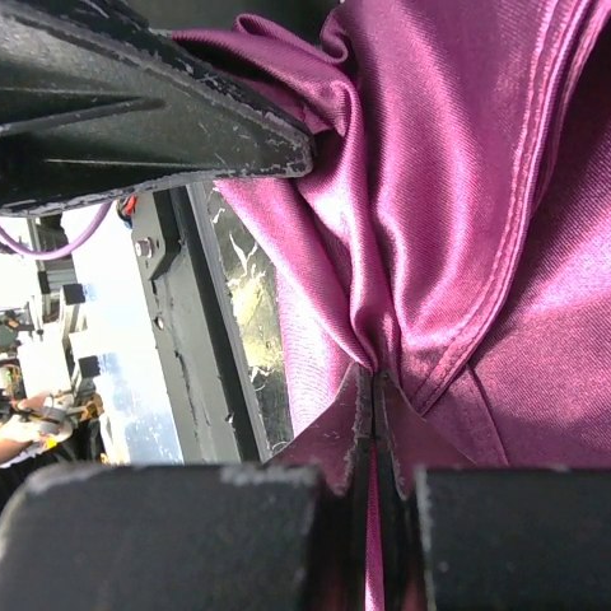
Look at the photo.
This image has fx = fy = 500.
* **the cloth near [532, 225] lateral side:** Right
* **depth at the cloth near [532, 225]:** 10 cm
